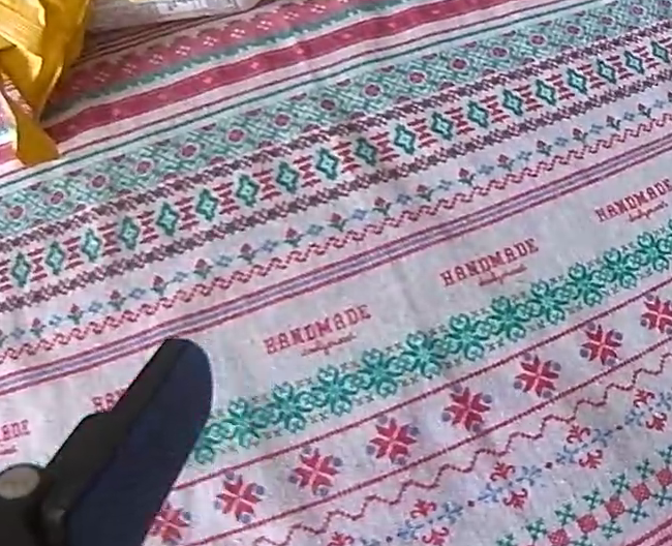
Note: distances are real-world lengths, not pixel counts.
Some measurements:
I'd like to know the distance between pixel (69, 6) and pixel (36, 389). About 17.1 centimetres
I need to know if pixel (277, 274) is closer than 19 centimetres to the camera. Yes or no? No
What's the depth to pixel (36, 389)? About 22.9 centimetres
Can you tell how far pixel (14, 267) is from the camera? About 25.3 centimetres
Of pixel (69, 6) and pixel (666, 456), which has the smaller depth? Pixel (666, 456)
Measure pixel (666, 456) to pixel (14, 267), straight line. About 26.8 centimetres
